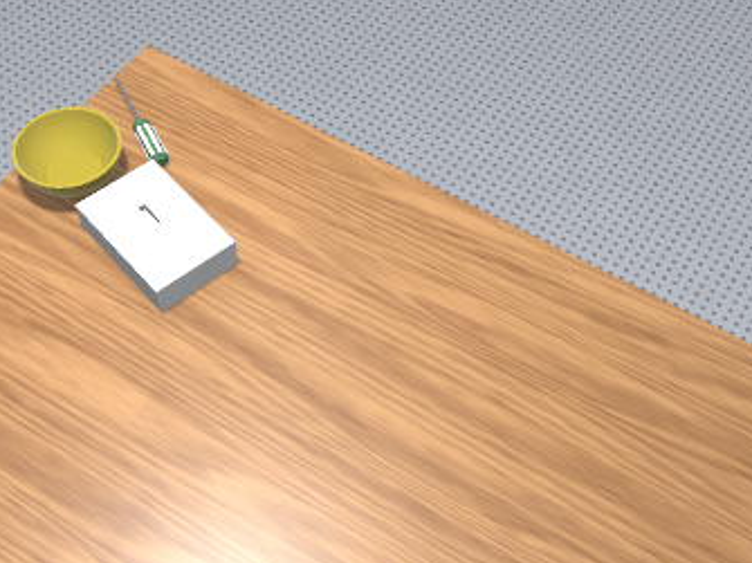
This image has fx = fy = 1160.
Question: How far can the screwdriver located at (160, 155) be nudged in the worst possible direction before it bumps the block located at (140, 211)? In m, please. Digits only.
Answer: 0.012

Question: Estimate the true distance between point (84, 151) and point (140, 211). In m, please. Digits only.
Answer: 0.108

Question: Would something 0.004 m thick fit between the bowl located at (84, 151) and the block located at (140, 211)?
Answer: yes

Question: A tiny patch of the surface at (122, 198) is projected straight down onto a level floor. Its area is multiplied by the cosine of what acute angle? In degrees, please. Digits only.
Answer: 0

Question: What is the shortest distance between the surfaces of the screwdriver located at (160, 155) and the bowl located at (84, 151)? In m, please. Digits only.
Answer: 0.023

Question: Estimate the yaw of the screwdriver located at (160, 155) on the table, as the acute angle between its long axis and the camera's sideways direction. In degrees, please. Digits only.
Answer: 63

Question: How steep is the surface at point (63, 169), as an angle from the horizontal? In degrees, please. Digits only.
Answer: 1

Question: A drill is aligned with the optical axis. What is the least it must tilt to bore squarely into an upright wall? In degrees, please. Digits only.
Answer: 54

